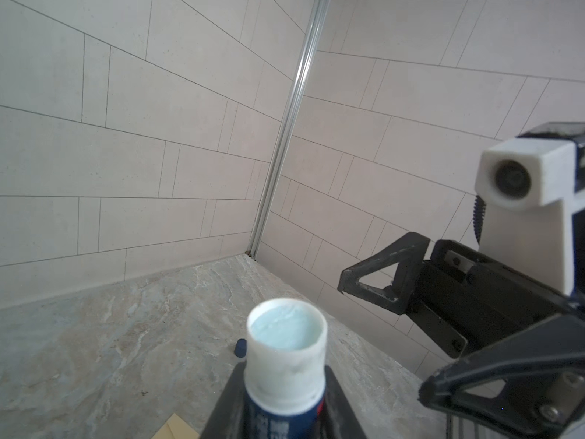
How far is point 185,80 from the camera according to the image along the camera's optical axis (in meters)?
0.559

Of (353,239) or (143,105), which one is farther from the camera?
(353,239)

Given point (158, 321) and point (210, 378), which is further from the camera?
point (158, 321)

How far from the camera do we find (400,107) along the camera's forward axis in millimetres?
698

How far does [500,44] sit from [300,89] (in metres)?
0.495

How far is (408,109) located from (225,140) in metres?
0.503

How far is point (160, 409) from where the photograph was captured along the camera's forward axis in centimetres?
35.5

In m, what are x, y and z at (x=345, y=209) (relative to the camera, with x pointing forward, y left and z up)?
(0.782, -0.163, 0.026)

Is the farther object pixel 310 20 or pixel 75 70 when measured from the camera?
pixel 310 20

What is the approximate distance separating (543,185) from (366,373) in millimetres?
568

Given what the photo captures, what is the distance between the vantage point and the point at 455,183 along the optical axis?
639 mm

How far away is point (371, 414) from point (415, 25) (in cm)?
85.8

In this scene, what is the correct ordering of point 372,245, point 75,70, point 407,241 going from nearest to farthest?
1. point 407,241
2. point 75,70
3. point 372,245

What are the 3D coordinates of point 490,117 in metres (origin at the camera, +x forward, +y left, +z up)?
(0.605, -0.450, 0.215)

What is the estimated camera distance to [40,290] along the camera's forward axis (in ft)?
1.525

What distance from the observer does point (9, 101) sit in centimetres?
36.0

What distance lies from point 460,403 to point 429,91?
71.3cm

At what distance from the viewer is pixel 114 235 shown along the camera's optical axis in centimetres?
54.9

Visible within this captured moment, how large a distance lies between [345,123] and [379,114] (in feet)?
0.321

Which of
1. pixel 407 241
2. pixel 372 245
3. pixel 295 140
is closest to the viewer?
pixel 407 241

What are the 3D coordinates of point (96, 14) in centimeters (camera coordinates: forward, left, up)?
(40.9, 32.5, 31.8)

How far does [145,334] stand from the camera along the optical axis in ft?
1.523

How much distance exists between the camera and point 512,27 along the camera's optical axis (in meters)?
0.585
